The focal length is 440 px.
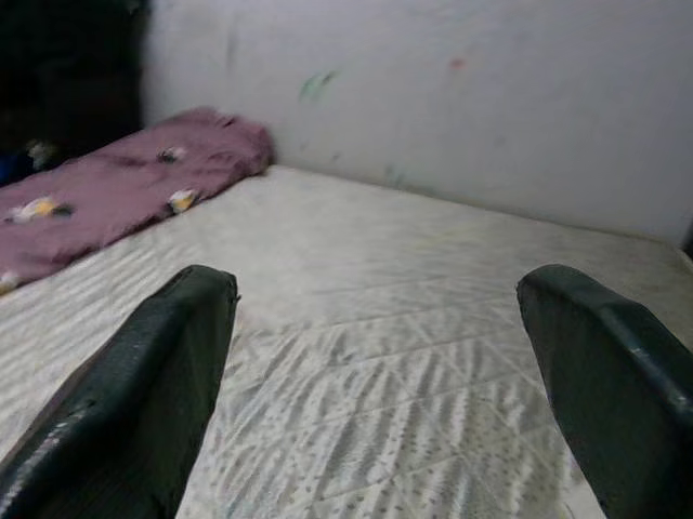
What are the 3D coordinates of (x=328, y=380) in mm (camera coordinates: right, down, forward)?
(-24, 176, 627)

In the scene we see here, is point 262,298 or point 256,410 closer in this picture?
point 256,410

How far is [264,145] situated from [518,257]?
0.847 m

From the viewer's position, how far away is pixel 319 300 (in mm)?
804

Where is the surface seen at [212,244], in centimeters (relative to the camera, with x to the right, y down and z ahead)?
(-28.5, -2.2, 95.4)

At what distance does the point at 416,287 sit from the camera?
87.2 cm

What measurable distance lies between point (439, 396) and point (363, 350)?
0.437 ft

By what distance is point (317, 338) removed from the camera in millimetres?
705

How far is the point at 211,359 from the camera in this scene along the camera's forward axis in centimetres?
8.6

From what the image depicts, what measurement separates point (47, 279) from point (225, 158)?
0.644 m

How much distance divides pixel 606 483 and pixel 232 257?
0.879 metres

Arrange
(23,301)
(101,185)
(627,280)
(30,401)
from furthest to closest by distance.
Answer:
(101,185) → (627,280) → (23,301) → (30,401)

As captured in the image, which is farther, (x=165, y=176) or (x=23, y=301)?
(x=165, y=176)

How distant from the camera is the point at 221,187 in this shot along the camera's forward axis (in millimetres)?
1222

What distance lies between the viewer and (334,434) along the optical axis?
21.50 inches

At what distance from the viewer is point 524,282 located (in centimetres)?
10.3

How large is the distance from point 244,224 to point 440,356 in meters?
0.578

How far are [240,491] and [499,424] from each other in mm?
335

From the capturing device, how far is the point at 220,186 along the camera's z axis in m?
1.218

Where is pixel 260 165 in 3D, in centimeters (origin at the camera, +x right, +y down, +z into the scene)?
(-26.2, -27.3, 136.5)

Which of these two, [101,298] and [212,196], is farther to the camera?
[212,196]

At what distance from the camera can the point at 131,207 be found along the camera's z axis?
1040mm

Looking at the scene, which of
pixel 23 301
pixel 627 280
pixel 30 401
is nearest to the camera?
pixel 30 401
